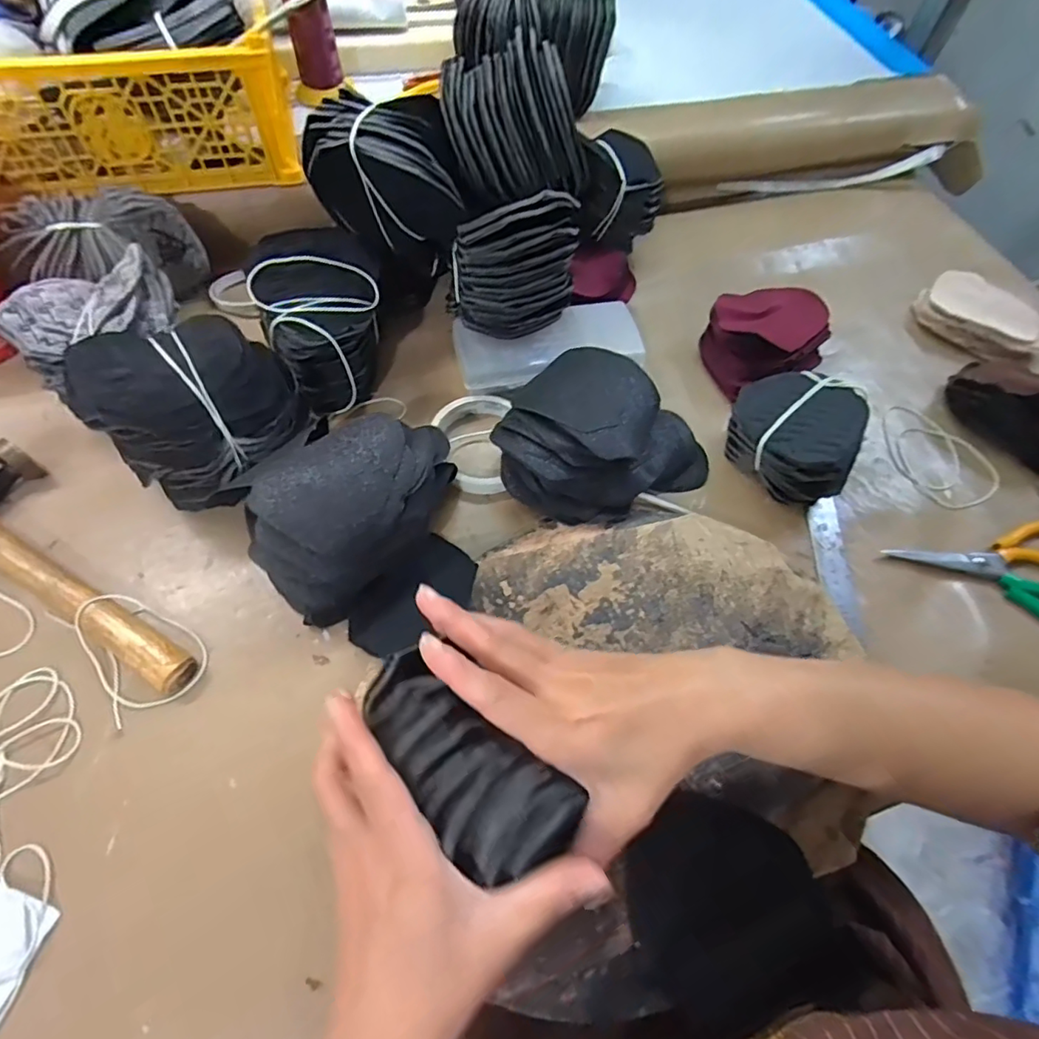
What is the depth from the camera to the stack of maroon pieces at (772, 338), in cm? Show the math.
Edges: (699, 339), (828, 338)
Real span parallel to the image plane ≈ 12.5 cm
Span in the image = √((828 − 699)² + (339 − 338)²) = 129 px
Focal length ≈ 560 px
Distance from the camera = focal length × real span / span in the image = 560 × 12.5 / 129 = 54.3 cm
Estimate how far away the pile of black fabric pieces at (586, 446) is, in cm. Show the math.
Edges: (574, 348), (687, 492)
Real span parallel to the image plane ≈ 14.8 cm
Span in the image = √((687 − 574)² + (492 − 348)²) = 183 px
Distance from the camera = focal length × real span / span in the image = 560 × 14.8 / 183 = 45.3 cm
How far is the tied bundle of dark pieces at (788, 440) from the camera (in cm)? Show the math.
Edges: (725, 440), (863, 440)
Real span parallel to the image plane ≈ 11.7 cm
Span in the image = 863 − 725 = 138 px
Distance from the camera = focal length × real span / span in the image = 560 × 11.7 / 138 = 47.5 cm
